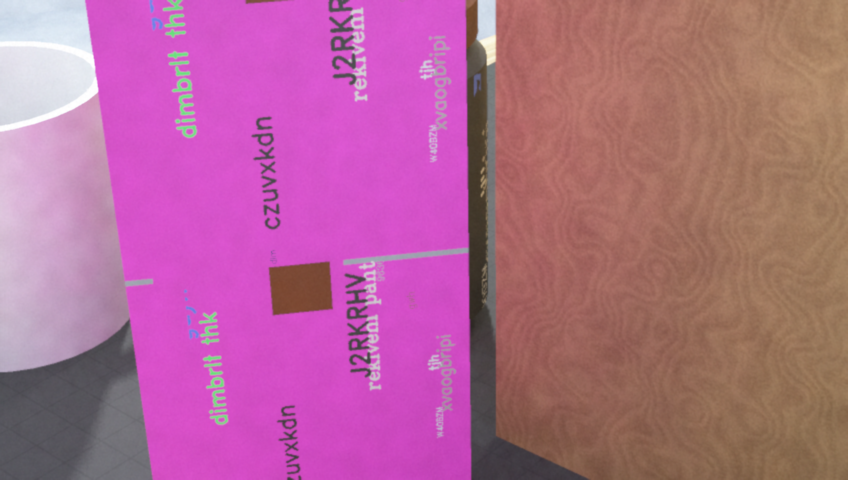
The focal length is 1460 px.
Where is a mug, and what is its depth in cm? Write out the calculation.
Pixel: (54, 210)
Opposite edges: (64, 359), (65, 46)
Apparent span = sqrt((65 - 64)^2 + (359 - 46)^2) = 313 px
Actual span ≈ 9.5 cm
Depth = focal length * actual span / apparent span = 1460 * 9.5 / 313 = 44.3 cm
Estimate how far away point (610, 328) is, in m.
0.347
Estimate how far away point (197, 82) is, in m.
0.256
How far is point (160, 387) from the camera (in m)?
0.284
